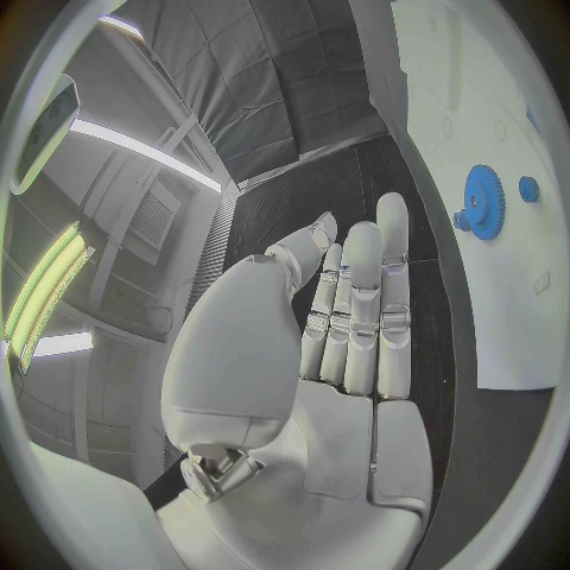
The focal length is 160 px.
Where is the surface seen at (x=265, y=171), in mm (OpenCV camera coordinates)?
(-175, -729, 1167)

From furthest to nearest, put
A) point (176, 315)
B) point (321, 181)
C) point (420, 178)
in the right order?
point (176, 315)
point (321, 181)
point (420, 178)

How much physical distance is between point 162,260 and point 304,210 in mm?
1559

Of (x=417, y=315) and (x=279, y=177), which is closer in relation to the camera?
(x=417, y=315)

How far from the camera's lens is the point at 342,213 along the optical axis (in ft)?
2.538

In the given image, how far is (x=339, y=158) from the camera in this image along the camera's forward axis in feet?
2.910

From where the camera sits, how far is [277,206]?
1.068 m

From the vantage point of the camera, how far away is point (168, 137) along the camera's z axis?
3.965ft

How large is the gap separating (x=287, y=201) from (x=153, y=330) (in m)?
1.499

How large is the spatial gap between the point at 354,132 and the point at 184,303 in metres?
1.679

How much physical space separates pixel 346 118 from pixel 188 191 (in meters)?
1.953

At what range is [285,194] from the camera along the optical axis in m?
1.058

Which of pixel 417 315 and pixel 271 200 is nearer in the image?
pixel 417 315

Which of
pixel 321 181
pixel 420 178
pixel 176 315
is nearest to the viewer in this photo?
pixel 420 178

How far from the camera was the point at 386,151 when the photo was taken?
716 mm

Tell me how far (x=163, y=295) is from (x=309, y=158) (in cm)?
165.8

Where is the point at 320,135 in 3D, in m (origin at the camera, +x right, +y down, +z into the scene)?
(0.214, -0.784, 0.878)

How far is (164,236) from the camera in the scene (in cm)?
146.5

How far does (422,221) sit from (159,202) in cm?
228.5

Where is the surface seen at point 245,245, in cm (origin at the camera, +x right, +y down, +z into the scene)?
(-30.1, -23.2, 112.4)

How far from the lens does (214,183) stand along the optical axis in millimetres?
1693

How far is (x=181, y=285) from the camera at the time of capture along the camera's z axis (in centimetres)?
136.4

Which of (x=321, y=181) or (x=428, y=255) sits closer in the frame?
(x=428, y=255)
